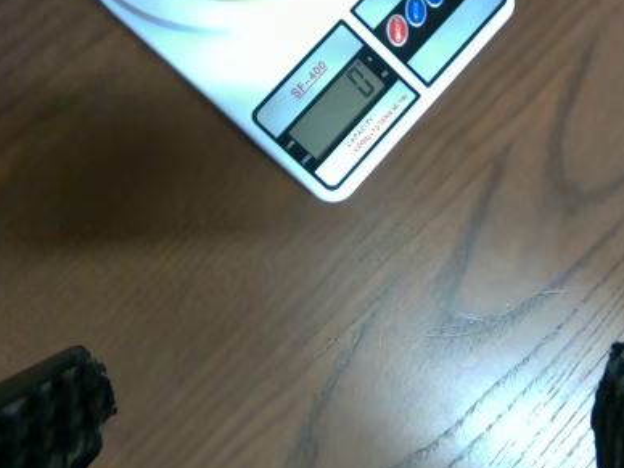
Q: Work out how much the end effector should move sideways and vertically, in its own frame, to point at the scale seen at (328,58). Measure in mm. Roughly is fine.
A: left by 13 and up by 22
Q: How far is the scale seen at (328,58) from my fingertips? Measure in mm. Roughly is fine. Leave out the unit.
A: 195
